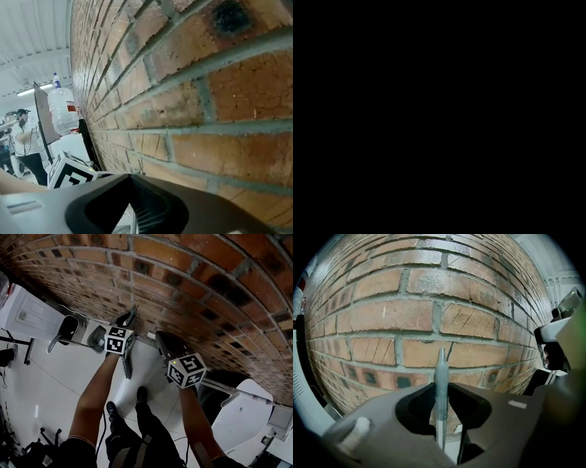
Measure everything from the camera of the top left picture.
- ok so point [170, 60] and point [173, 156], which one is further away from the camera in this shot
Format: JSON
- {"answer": "point [173, 156]"}
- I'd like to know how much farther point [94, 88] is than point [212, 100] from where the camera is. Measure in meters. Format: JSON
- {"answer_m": 0.330}
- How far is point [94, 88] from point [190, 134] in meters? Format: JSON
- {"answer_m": 0.449}
